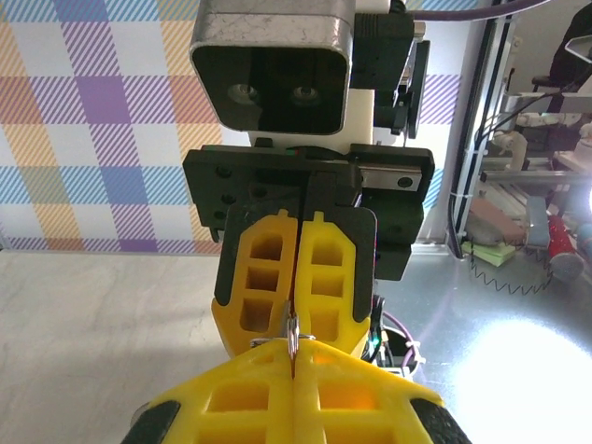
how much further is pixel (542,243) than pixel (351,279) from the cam 61.2 centimeters.
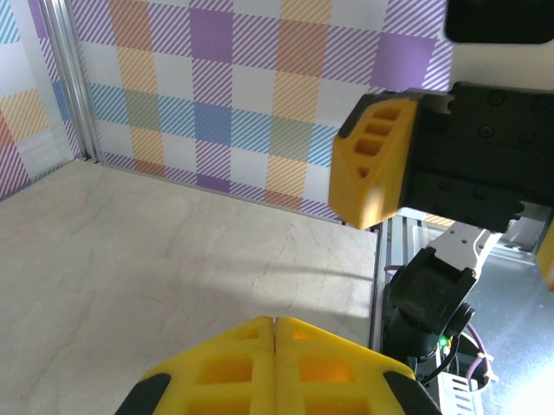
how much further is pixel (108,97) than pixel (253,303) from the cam 28.1 centimeters.
